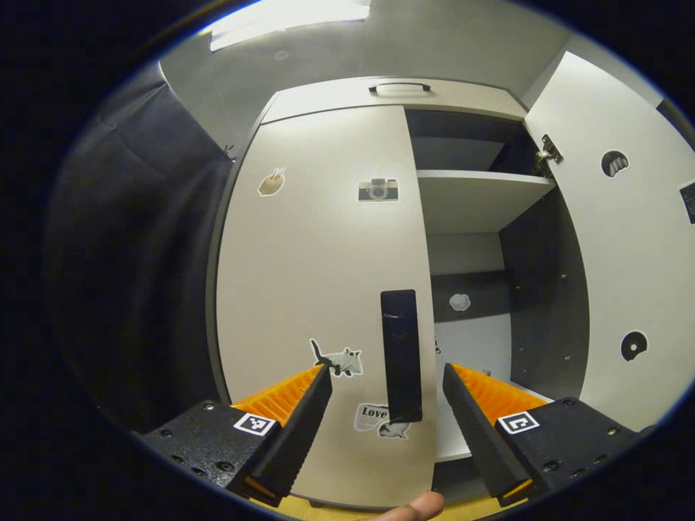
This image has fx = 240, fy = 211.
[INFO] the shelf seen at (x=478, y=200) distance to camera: 31 cm
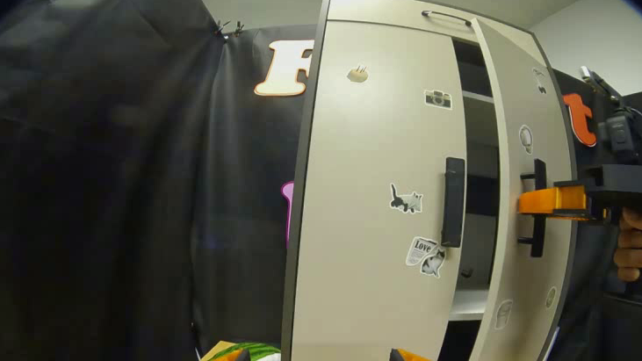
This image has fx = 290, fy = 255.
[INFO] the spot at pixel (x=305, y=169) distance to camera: 40 cm
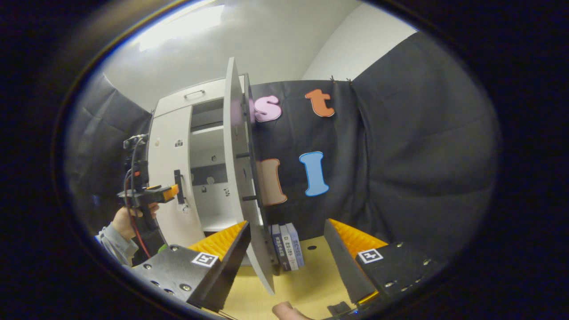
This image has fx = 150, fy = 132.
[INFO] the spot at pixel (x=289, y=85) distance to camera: 97 cm
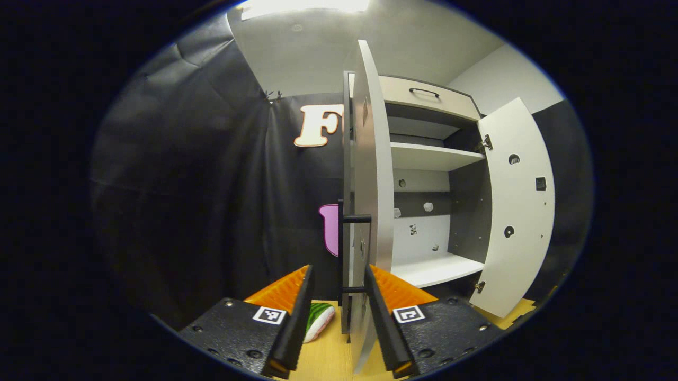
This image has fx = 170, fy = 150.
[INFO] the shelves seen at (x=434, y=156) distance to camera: 43 cm
